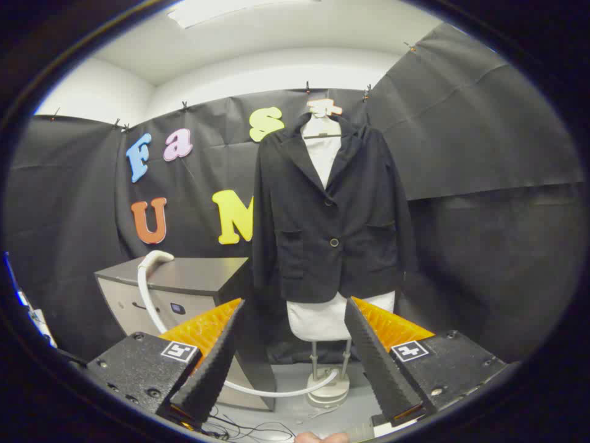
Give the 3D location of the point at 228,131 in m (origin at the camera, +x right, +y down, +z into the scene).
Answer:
(-0.351, -0.547, 0.904)

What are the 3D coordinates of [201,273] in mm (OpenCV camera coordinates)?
(-269, 169, 504)

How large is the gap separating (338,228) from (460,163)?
0.461 metres

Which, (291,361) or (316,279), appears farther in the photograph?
(291,361)

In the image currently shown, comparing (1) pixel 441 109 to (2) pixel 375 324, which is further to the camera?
(1) pixel 441 109

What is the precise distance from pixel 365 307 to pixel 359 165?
496 millimetres

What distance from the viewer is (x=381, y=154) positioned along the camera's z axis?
20.72 inches

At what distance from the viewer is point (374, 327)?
9.8cm

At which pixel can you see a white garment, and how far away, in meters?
[324, 153], 0.544 meters

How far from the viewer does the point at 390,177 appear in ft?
1.728

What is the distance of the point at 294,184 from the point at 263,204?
12.0 cm

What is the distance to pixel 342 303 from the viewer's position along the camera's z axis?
0.501 m

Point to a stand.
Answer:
(331, 389)

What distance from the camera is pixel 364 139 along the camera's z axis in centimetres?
53.1

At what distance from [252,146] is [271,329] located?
1177 millimetres

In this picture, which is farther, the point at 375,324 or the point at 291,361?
the point at 291,361

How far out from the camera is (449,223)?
518mm

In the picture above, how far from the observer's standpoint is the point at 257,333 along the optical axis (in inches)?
25.46

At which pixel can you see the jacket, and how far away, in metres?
(330, 215), 0.515 metres

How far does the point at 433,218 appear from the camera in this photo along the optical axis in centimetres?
59.5

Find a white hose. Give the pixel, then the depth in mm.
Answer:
[143, 289], 355 mm

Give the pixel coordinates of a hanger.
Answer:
[324, 111]
